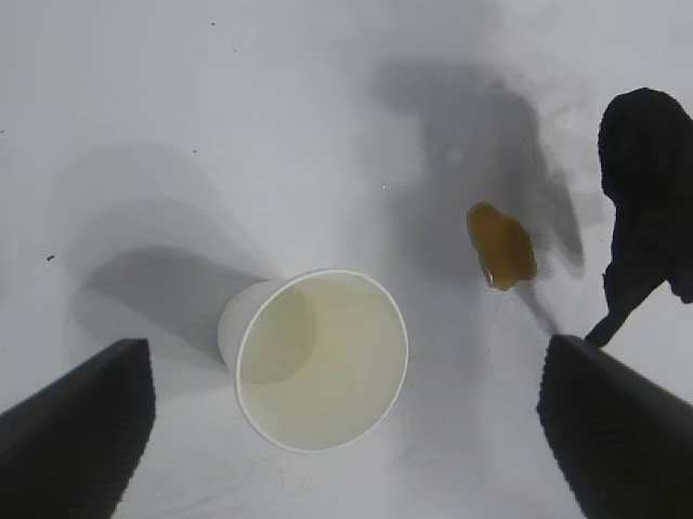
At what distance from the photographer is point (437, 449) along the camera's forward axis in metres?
0.320

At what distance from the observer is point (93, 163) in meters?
0.244

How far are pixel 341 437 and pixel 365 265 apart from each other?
106 mm

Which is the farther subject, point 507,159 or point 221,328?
point 507,159

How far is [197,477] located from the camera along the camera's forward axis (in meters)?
0.262

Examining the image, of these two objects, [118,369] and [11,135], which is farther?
[11,135]

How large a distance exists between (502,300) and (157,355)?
0.649 ft

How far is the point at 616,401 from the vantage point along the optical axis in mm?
95

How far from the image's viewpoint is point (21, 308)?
232 millimetres

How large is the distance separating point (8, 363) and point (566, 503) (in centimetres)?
32.8

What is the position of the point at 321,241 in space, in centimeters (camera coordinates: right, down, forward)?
(-1.7, -0.2, 28.9)

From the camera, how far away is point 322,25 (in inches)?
11.40

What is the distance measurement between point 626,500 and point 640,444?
12mm

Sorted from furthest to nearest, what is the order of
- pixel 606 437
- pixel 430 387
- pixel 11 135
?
pixel 430 387 > pixel 11 135 > pixel 606 437

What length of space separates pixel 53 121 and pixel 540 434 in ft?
1.043

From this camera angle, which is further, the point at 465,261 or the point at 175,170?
the point at 465,261

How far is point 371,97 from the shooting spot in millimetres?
301

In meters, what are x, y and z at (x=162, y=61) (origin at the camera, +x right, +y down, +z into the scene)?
(-0.087, -0.084, 0.256)

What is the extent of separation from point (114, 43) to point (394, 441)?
24.2 cm

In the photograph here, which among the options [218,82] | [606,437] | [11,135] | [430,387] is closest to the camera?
[606,437]

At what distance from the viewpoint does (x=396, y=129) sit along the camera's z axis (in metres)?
0.308

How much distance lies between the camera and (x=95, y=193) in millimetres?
244

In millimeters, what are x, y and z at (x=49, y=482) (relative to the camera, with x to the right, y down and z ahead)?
(-45, 35, 84)
